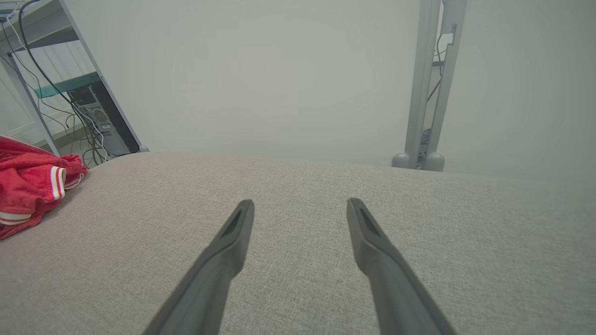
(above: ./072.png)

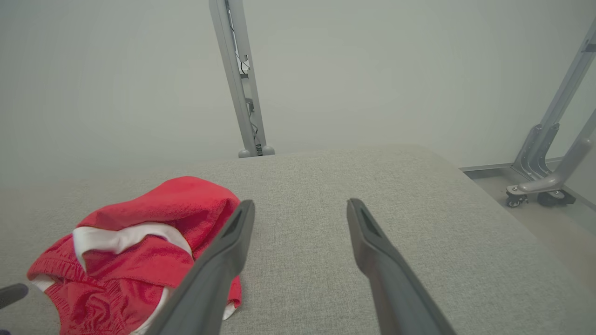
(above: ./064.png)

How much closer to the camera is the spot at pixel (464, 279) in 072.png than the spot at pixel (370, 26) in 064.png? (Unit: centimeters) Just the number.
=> 40.5
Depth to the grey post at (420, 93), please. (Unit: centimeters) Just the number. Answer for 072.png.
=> 48.1
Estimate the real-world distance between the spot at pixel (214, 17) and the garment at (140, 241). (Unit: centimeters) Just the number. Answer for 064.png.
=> 56.3
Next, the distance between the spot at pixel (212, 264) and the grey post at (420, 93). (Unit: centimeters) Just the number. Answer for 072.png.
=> 54.7
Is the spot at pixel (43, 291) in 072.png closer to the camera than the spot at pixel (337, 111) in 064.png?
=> yes
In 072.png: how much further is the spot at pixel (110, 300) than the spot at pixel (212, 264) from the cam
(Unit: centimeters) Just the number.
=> 11.5
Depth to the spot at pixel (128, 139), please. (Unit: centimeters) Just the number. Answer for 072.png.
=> 150.1
